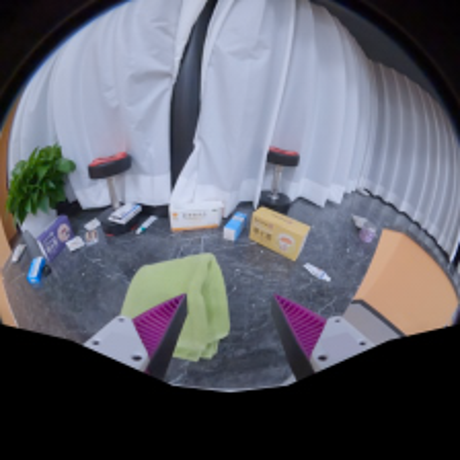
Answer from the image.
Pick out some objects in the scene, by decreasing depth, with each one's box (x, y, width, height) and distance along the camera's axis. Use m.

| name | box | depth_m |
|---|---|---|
| red black stool | [259, 148, 41, 66] | 0.762 |
| purple plastic jar | [359, 222, 17, 20] | 0.596 |
| white orange box | [168, 201, 56, 31] | 0.592 |
| blue white box | [224, 212, 24, 28] | 0.589 |
| yellow cardboard box | [251, 207, 59, 54] | 0.496 |
| red black stool | [88, 152, 52, 84] | 0.419 |
| green towel | [121, 253, 109, 108] | 0.319 |

